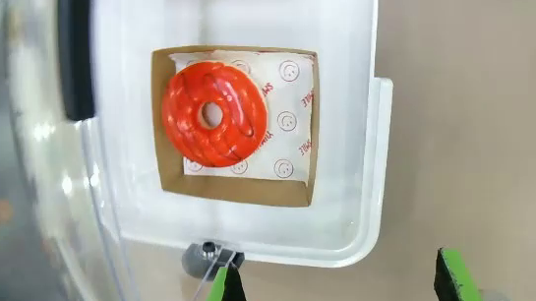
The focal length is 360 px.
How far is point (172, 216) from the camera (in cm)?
35.1
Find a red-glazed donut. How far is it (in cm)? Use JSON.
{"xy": [206, 83], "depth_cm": 27.0}
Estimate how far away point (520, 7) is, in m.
0.26
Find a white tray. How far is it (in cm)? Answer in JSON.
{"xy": [324, 12], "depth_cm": 27.0}
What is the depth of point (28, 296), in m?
1.88
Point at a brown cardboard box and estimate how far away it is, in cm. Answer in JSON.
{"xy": [232, 189], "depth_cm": 31.8}
